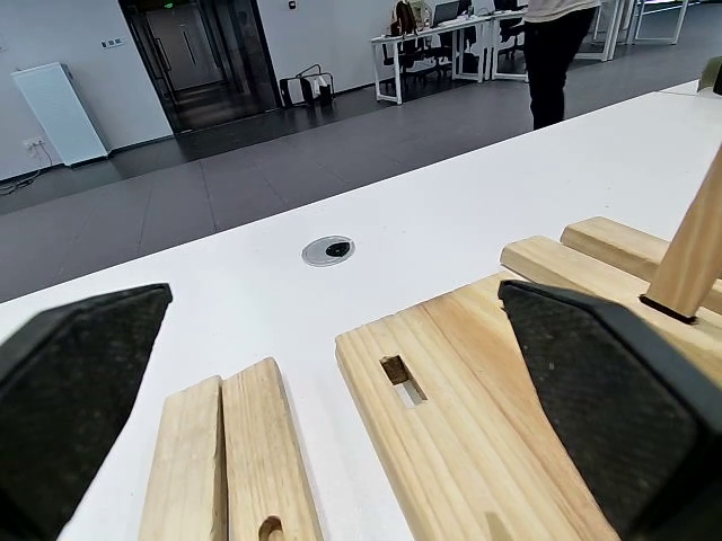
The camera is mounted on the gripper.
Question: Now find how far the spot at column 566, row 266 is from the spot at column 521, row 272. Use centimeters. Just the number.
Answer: 3.6

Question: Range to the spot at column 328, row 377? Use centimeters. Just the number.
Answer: 24.7

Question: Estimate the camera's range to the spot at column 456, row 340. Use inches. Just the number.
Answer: 8.8

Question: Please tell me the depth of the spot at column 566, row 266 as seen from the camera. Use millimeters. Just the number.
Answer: 277

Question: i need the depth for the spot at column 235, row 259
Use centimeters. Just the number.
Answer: 42.4

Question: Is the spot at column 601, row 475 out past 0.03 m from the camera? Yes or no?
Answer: yes

